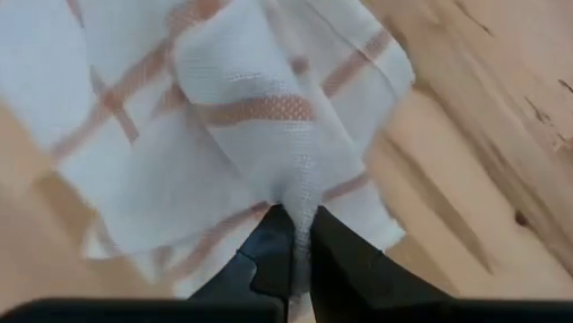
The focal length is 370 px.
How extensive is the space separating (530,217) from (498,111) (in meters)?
0.059

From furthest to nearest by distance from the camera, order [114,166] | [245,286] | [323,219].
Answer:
[114,166] > [323,219] > [245,286]

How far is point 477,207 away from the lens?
19.6cm

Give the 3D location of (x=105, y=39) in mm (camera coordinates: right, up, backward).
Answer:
(-77, 52, -150)

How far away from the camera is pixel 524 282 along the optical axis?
201 mm

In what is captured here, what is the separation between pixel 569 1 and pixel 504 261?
142 mm

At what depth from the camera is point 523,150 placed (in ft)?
0.655

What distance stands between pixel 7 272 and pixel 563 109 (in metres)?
0.290

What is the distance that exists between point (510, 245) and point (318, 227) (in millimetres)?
157

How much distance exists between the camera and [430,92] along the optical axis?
0.191 meters

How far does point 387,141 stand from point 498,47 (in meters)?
0.078

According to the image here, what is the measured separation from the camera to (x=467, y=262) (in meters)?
0.195

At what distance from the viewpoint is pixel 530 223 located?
20.1 cm

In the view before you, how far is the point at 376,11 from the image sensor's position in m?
0.186

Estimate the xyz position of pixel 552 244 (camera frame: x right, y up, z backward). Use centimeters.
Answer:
(14.2, -4.4, -20.3)

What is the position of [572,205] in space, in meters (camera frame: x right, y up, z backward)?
(0.153, -0.024, -0.204)

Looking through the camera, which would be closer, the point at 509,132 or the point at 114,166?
the point at 114,166

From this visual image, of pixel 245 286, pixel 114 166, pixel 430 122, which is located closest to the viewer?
pixel 245 286

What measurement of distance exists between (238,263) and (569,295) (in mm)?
217

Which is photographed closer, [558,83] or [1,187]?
[1,187]

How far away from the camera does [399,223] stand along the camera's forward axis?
0.188 m

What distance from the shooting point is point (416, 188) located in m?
0.191

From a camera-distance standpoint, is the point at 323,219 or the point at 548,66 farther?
the point at 548,66
